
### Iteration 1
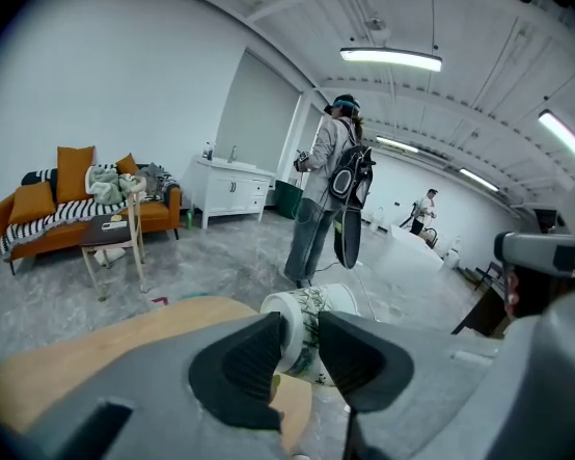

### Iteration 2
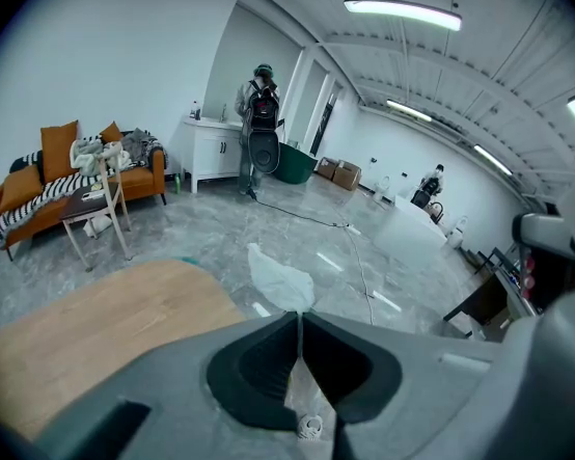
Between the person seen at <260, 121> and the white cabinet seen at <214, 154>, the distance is two feet.
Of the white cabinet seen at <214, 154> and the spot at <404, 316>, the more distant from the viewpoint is the white cabinet seen at <214, 154>.
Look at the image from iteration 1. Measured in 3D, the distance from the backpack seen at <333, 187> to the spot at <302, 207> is one foot.
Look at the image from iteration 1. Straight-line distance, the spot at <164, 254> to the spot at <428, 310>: nine feet.
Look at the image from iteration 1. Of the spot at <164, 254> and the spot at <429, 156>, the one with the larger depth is the spot at <429, 156>.
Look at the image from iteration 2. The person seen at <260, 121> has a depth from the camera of five feet.
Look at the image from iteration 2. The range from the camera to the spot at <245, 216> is five feet.
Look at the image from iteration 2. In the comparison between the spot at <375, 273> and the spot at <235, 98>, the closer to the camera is the spot at <375, 273>.
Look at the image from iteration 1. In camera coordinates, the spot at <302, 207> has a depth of four feet.
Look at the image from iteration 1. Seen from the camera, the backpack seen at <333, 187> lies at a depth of three feet.
